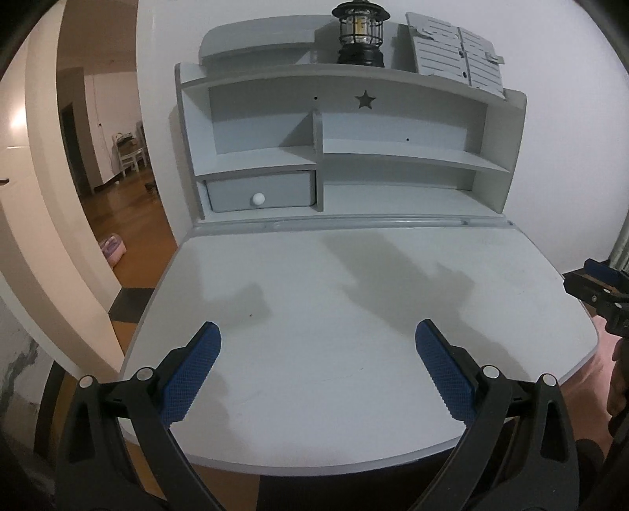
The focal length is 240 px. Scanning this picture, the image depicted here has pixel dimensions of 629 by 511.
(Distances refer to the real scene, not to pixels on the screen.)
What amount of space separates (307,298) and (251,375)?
125mm

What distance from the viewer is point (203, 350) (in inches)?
3.46

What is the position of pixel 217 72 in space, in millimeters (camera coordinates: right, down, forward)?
(-224, -416, 400)

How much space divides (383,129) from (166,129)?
0.551 m

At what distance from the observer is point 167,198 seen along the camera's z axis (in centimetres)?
59.9

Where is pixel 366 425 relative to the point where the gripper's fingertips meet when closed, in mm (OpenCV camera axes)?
(48, 125, 52)

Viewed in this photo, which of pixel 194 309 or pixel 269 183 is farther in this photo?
pixel 269 183

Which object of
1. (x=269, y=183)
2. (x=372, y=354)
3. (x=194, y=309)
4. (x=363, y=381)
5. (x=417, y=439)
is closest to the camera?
(x=417, y=439)

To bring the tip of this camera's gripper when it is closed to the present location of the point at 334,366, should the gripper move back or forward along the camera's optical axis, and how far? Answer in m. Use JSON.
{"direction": "forward", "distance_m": 0.104}

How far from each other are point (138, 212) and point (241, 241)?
7.898 ft

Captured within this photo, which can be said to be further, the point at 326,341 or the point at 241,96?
the point at 241,96

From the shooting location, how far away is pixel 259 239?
41.9cm

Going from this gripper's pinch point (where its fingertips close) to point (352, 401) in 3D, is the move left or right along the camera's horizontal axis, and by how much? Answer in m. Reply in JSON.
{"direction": "right", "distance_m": 0.036}

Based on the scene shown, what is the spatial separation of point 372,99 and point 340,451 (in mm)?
630

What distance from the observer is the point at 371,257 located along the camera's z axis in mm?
375

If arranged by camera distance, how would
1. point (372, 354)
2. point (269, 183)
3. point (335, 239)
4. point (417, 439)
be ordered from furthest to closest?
point (269, 183)
point (335, 239)
point (372, 354)
point (417, 439)

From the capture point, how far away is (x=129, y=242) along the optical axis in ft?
5.218

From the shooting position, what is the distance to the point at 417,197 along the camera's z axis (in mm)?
555

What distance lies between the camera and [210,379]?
0.217 m

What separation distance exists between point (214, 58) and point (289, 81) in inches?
7.51

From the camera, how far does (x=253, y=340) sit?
0.260 metres

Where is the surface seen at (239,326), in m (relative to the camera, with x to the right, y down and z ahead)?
(-0.093, 0.088, 0.275)

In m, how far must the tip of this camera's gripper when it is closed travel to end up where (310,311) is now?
0.169

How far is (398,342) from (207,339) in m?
0.223

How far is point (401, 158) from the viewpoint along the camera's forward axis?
0.423 metres

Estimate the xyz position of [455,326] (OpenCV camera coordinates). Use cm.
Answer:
(17.9, 9.2, 26.3)

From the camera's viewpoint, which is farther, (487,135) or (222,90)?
(487,135)
